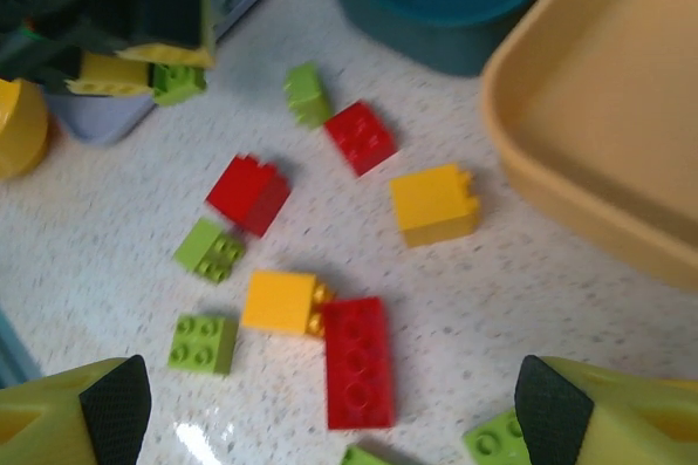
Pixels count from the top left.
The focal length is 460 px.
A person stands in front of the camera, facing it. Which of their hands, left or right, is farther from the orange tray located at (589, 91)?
right

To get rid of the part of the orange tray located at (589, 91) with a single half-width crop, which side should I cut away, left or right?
right

